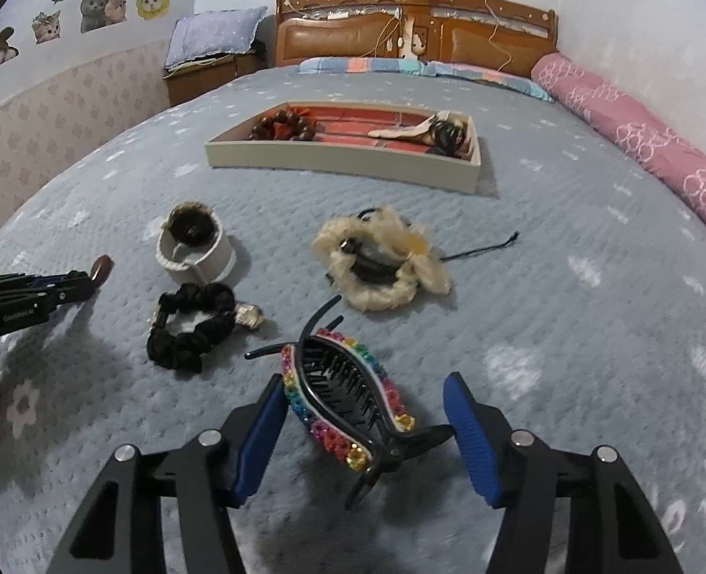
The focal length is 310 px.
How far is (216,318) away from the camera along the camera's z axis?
15.5cm

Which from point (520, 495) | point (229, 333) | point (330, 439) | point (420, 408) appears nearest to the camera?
point (520, 495)

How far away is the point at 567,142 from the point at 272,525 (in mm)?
753

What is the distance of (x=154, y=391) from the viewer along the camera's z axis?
135 mm

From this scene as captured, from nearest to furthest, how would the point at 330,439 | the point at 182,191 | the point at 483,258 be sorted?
the point at 330,439 → the point at 483,258 → the point at 182,191

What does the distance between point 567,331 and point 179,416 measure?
0.226 metres

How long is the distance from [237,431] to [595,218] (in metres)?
0.377

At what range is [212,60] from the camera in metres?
1.365

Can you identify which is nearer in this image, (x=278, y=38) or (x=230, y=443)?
(x=230, y=443)

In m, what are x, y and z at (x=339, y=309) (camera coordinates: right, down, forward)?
(-0.008, 0.013, 0.183)

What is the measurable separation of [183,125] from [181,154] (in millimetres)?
268

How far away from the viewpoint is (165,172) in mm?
367

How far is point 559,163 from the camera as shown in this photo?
0.385 metres

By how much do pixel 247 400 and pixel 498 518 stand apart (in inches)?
4.90

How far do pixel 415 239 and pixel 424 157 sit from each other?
0.134 m

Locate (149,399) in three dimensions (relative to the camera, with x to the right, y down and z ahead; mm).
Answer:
(-108, 59, 131)

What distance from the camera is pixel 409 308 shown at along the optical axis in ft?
0.598

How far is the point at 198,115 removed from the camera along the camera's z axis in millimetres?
660

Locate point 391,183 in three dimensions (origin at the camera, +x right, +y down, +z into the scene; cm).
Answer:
(3.8, -10.4, 30.0)

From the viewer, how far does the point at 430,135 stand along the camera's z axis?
0.365m

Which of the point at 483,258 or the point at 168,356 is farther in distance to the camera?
the point at 483,258

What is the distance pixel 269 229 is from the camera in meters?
0.245
